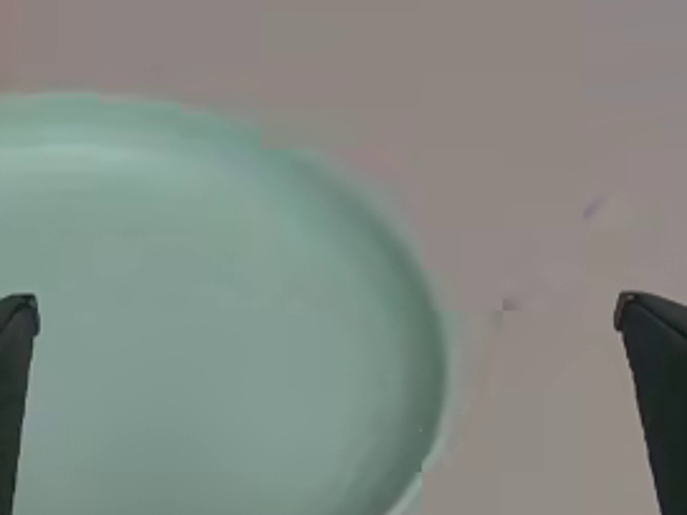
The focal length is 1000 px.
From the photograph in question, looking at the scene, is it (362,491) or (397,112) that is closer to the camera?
(362,491)

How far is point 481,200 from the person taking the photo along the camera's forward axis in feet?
1.101

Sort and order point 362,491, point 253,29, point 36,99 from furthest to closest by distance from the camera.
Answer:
point 253,29 > point 36,99 > point 362,491

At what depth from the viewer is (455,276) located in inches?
12.09

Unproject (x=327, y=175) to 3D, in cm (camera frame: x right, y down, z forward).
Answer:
(-0.6, -2.5, 30.9)

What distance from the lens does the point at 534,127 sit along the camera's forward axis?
1.215ft

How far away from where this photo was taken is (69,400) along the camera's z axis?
0.246m

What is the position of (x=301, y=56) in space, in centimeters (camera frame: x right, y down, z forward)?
(-1.6, -7.6, 38.0)

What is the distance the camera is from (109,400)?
0.248 meters

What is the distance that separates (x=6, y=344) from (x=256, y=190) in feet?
0.667

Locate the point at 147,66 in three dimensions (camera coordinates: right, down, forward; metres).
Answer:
(-0.071, -0.069, 0.357)

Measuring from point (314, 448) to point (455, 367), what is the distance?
44mm

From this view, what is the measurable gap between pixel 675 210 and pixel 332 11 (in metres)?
0.156

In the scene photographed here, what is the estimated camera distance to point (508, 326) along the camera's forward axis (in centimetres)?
29.6

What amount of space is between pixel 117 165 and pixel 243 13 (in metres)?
0.113

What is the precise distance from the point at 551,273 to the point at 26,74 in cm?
18.9

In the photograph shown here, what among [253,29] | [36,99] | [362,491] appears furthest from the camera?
[253,29]

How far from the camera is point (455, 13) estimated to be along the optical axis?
419 mm

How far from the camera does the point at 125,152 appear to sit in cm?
31.3

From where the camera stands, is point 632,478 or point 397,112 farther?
point 397,112

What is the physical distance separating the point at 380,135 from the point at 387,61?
0.048 metres

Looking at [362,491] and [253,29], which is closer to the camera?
[362,491]

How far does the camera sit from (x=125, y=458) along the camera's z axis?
0.235m
